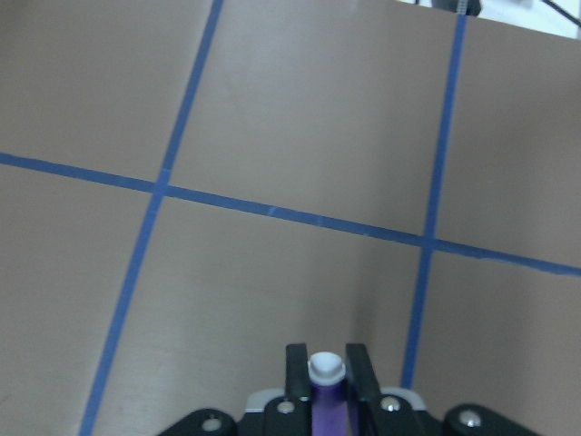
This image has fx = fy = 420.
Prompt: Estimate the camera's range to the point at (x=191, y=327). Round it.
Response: About 34 cm from the camera.

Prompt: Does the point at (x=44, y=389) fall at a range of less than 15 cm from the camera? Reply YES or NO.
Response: NO

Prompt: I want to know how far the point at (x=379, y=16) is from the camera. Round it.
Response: Maybe 42 cm.

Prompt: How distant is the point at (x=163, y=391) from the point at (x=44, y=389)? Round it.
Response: Around 9 cm.

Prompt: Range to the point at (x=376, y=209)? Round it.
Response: I'd estimate 37 cm.

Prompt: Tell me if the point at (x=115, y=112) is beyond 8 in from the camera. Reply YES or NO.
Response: YES

